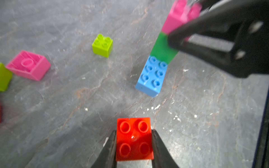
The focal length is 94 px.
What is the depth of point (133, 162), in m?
0.129
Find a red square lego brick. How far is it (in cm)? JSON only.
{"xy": [134, 138], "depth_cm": 8.3}
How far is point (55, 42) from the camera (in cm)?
18.6
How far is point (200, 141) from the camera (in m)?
0.162
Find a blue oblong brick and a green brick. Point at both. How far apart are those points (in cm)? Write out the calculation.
Blue oblong brick: pixel (153, 75), depth: about 13.0 cm
Green brick: pixel (163, 49), depth: about 12.7 cm
Offset in the image plane: about 3.5 cm
Depth offset = 13.0 - 12.7 = 0.3 cm
Straight-line distance = sqrt(offset in the image plane^2 + depth offset^2) = sqrt(3.5^2 + 0.3^2) = 3.5 cm
